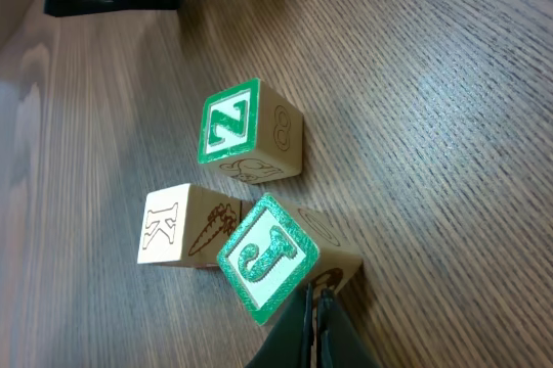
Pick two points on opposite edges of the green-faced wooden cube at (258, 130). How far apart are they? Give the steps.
Real span ≈ 4.1 cm
Edge pixels: (200, 129), (302, 132)
Apparent span = √((302 - 200)² + (132 - 129)²) = 102 px
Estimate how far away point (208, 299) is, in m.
0.149
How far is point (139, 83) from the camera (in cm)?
23.7
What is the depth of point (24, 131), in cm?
34.7
